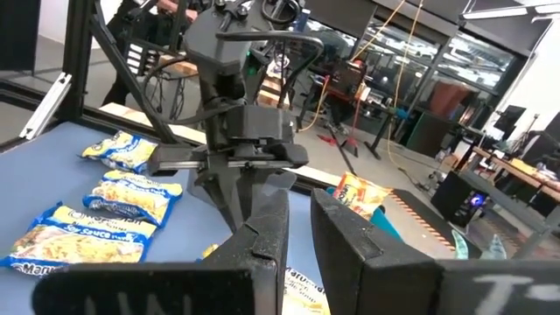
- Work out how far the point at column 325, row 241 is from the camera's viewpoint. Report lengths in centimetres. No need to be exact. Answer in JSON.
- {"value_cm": 9}
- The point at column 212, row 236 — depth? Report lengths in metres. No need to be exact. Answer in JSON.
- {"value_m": 0.47}
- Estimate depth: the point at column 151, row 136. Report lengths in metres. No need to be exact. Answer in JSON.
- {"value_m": 0.67}
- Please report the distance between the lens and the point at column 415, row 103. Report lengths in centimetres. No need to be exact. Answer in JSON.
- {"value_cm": 455}
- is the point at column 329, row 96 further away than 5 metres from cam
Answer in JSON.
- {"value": false}
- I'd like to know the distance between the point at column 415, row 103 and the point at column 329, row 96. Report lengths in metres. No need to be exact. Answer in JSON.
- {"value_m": 1.52}
